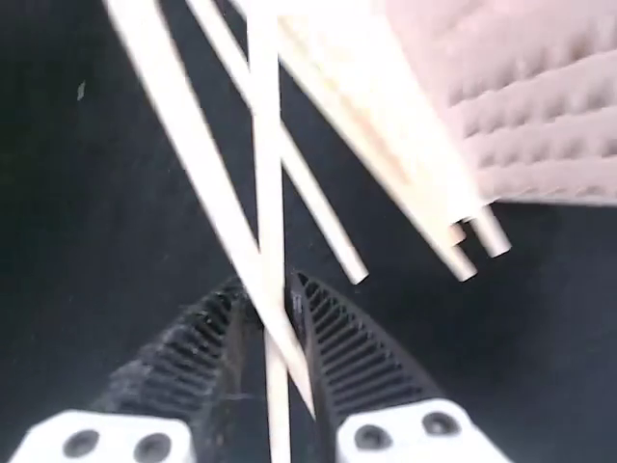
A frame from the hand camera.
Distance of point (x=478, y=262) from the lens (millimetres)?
I'd estimate 229mm.
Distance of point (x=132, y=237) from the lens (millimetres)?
I'd estimate 194mm.
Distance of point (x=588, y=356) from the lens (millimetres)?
I'd estimate 250mm.
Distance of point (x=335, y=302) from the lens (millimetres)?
I'd estimate 120mm.
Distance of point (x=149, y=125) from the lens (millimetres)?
I'd estimate 191mm.
